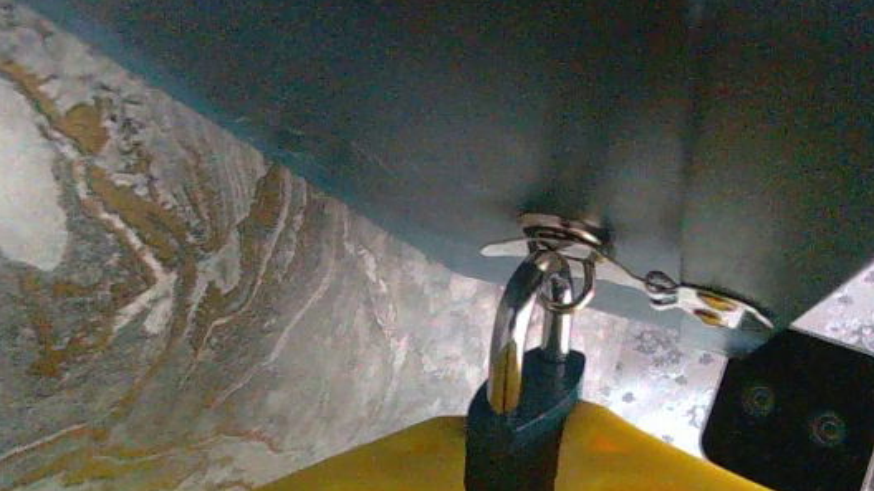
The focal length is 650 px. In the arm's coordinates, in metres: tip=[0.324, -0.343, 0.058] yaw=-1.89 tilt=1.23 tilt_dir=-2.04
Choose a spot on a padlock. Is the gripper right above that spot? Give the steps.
Padlock: pixel (523, 443)
Going straight down, the gripper lands at: (268, 375)
Offset right in the image ≈ -0.006 m, ignoring height (the point only appears right of the landing spot because of the viewpoint)
Offset up in the image ≈ 0.011 m, ignoring height (the point only appears below the landing spot because of the viewpoint)
Image right, in the arm's axes = (cos(yaw), sin(yaw)) = (cos(-1.89), sin(-1.89)) = (-0.314, -0.949)
Image up, in the arm's axes = (-sin(yaw), cos(yaw)) = (0.949, -0.314)
Move = offset right * image right + offset up * image up = -0.006 * (-0.314, -0.949) + 0.011 * (0.949, -0.314) = (0.012, 0.002) m
New position = tip + move = (0.324, -0.343) + (0.012, 0.002) = (0.336, -0.341) m
Length of the move = sqrt(0.012^2 + 0.002^2) = 0.012 m
Lined up (within 0.02 m)? 0.012 < 0.02, so yes
